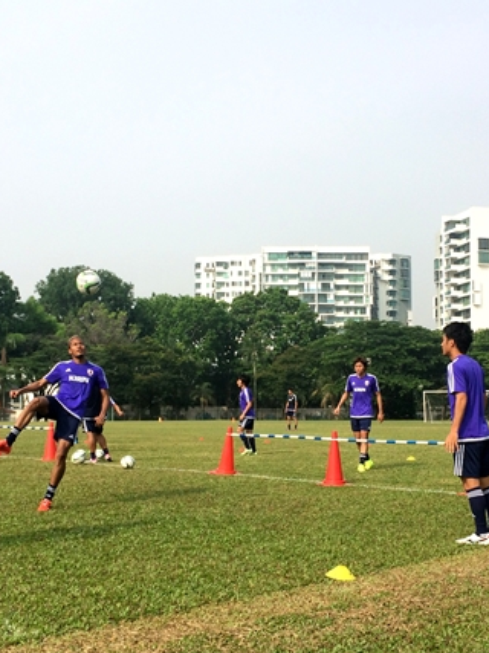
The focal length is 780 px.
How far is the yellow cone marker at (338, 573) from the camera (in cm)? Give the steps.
Edge pixels: (325, 574), (356, 577)
Real size across the line of sight ≈ 23.9 cm
Size in pixels = √((356 − 325)² + (577 − 574)²) = 31 px
Depth = focal length × real size ÷ size in pixels = 780 × 23.9 ÷ 31 = 601.4 cm
